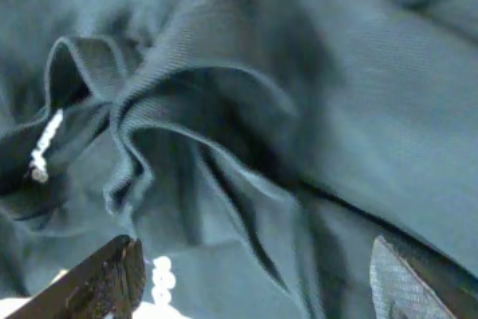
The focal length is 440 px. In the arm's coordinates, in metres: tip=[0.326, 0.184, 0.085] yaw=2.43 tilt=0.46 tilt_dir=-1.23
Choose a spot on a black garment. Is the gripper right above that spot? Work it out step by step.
Black garment: pixel (334, 79)
Going straight down, the gripper lands at: (337, 153)
Gap right in the picture ~ -0.002 m
Gap up in the picture ~ 0.029 m
Picture right, in the arm's axes = (cos(yaw), sin(yaw)) = (cos(2.43), sin(2.43)) = (-0.757, 0.653)
Picture up, in the arm's axes = (-sin(yaw), cos(yaw)) = (-0.653, -0.757)
Move = gap right * picture right + gap up * picture up = -0.002 * (-0.757, 0.653) + 0.029 * (-0.653, -0.757) = (-0.017, -0.023) m
New position = tip + move = (0.326, 0.184) + (-0.017, -0.023) = (0.309, 0.161) m
Length of the move = sqrt((-0.017)**2 + (-0.023)**2) = 0.029 m
Lined up (within 0.02 m)? 0.029 >= 0.02, so no
